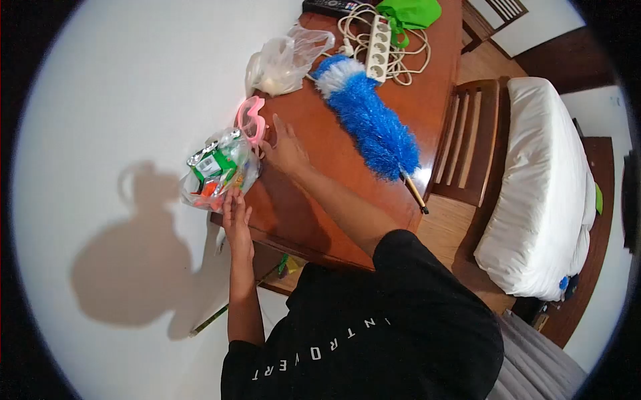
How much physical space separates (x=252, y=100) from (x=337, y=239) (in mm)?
461

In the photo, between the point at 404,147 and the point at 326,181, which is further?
the point at 404,147

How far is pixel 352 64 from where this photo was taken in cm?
44.6

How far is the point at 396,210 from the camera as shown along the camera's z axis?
562mm

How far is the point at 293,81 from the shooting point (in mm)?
399

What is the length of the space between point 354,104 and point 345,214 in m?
0.298

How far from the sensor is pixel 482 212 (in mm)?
1340

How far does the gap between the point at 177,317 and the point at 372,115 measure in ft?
2.514

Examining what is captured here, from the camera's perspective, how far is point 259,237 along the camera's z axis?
1.886 feet

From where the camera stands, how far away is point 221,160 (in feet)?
1.304

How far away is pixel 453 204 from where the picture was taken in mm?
1254

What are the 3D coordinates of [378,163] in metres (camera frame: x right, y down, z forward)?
(0.142, -0.100, 0.522)

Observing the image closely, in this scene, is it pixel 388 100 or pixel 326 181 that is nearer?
pixel 326 181

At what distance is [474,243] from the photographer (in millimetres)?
1333

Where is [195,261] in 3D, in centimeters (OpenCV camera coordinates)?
(-38.5, 18.0, 50.3)

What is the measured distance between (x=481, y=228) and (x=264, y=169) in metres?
1.687

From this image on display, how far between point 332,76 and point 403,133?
0.238m

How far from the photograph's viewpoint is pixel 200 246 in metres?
0.514

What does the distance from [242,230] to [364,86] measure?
0.450 meters

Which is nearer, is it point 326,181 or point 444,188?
point 326,181

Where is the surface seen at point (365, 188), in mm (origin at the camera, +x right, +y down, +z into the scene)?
(109, -35, 552)
